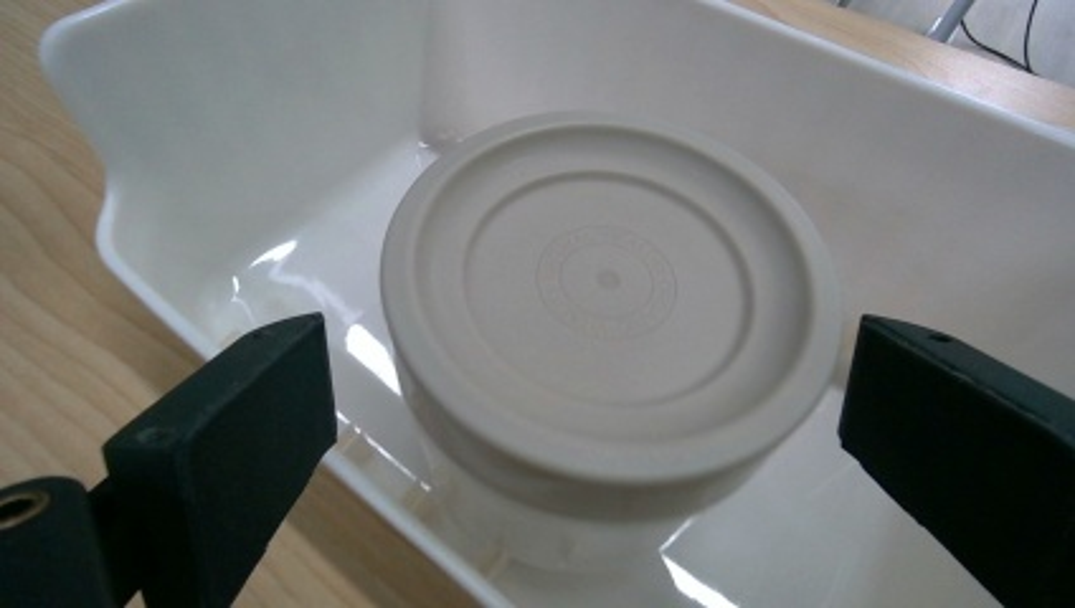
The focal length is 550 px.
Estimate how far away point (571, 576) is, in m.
0.15
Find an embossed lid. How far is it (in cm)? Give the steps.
Position in the image: (609, 282)
Opposite edges: (384, 254), (839, 345)
Apparent size = √((839 - 384)² + (345 - 254)²) = 464 px
Actual size ≈ 7.6 cm
Depth = focal length × actual size / apparent size = 550 × 7.6 / 464 = 9.0 cm
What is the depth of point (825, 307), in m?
0.09
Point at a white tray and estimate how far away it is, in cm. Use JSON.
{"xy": [267, 110], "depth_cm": 17.5}
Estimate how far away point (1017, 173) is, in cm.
13.0
